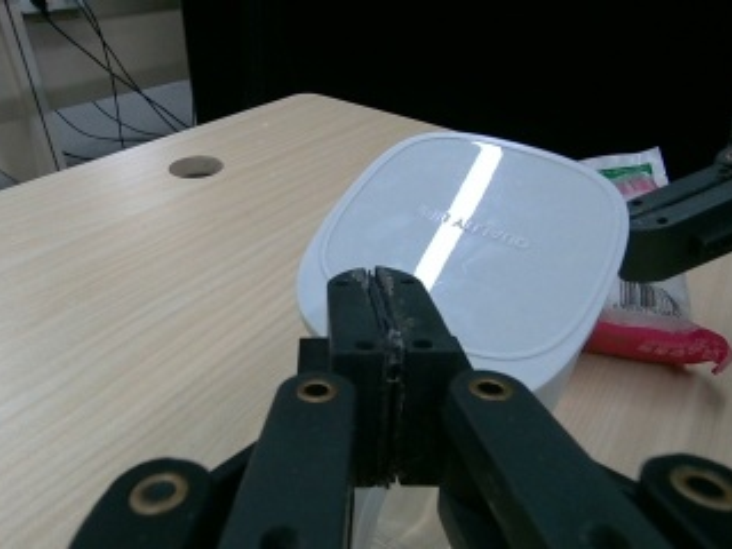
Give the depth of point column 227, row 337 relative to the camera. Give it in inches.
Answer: 10.6
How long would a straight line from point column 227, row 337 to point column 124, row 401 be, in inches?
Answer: 2.4
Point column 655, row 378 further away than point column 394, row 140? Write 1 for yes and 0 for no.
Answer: 0
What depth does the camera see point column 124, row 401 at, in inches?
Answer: 9.0
